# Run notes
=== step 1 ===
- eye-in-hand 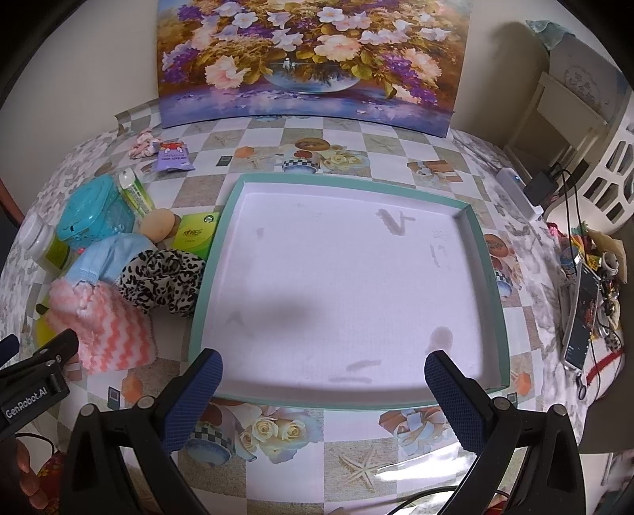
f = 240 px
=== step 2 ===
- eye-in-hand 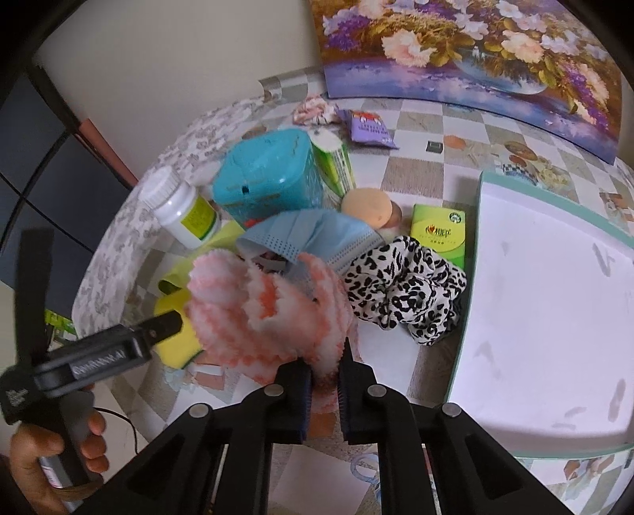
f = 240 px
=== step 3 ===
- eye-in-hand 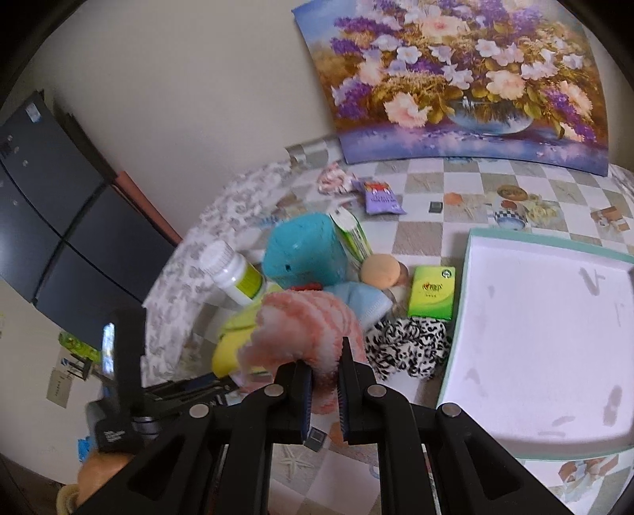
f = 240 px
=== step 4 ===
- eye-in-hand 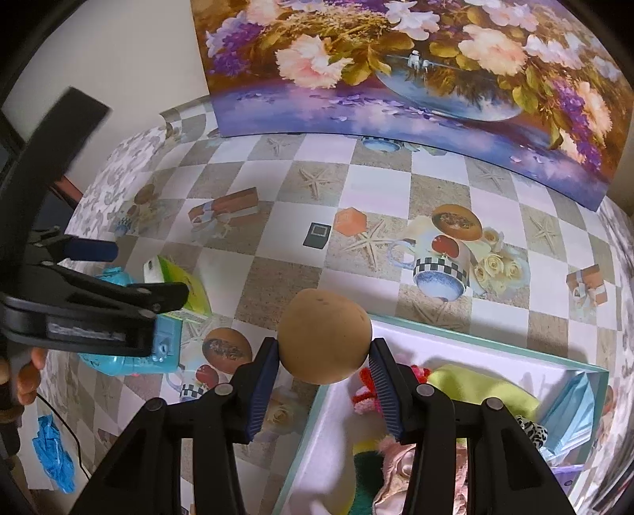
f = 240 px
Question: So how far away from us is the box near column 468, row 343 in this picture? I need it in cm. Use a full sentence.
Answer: The depth of the box near column 468, row 343 is 15.1 cm.

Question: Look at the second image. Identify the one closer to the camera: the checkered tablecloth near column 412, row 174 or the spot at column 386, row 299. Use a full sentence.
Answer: Between the checkered tablecloth near column 412, row 174 and the spot at column 386, row 299, the one that comes first in depth is the spot at column 386, row 299.

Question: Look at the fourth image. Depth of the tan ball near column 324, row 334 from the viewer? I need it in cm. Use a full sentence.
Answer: Looking through the camera, the tan ball near column 324, row 334 is about 11.3 cm away.

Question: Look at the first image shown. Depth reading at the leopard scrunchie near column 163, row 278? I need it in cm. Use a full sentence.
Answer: The depth at the leopard scrunchie near column 163, row 278 is 17.7 cm.

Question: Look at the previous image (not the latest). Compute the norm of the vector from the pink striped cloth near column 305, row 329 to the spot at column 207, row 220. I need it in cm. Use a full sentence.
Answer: The estimated distance from the spot at column 207, row 220 to the pink striped cloth near column 305, row 329 is 67.4 cm.

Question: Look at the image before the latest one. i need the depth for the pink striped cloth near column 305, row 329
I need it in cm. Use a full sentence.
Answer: The distance from the camera to the pink striped cloth near column 305, row 329 is 9.4 cm.

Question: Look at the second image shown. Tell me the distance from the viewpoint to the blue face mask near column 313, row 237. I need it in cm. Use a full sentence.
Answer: The distance from the camera to the blue face mask near column 313, row 237 comes out to 16.4 cm.

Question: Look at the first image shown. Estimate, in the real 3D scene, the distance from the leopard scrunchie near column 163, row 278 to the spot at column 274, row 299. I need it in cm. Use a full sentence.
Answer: The leopard scrunchie near column 163, row 278 and the spot at column 274, row 299 are 10.4 cm apart.

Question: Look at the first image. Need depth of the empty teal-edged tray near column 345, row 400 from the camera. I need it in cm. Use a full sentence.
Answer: The distance between the lens and the empty teal-edged tray near column 345, row 400 is 18.7 cm.

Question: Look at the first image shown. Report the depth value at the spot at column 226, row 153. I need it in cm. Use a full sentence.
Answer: The z-distance from the camera to the spot at column 226, row 153 is 31.5 cm.

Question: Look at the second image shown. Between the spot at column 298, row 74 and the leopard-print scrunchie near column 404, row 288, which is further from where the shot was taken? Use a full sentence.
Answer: Between the leopard-print scrunchie near column 404, row 288 and the spot at column 298, row 74, the object deeper in the scene is the spot at column 298, row 74.

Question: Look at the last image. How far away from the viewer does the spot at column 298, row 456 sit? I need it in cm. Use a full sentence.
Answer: The range from the camera to the spot at column 298, row 456 is 13.4 cm.

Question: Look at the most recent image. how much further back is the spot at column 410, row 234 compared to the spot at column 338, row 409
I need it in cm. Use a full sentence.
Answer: From the viewpoint, the spot at column 410, row 234 is farther than the spot at column 338, row 409 by approximately 4.0 cm.

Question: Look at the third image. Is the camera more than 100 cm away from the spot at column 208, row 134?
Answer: no

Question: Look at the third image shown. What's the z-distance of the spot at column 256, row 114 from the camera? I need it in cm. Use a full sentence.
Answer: Measured from the camera, the spot at column 256, row 114 is 55.5 cm away.

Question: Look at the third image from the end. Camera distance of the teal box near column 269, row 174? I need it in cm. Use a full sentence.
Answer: The distance from the camera to the teal box near column 269, row 174 comes out to 16.2 cm.

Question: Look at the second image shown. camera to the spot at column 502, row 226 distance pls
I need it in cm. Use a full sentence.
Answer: The camera sees the spot at column 502, row 226 at a depth of 17.9 cm.

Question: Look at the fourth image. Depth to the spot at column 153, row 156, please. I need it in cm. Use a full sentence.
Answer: The z-distance from the camera to the spot at column 153, row 156 is 33.6 cm.

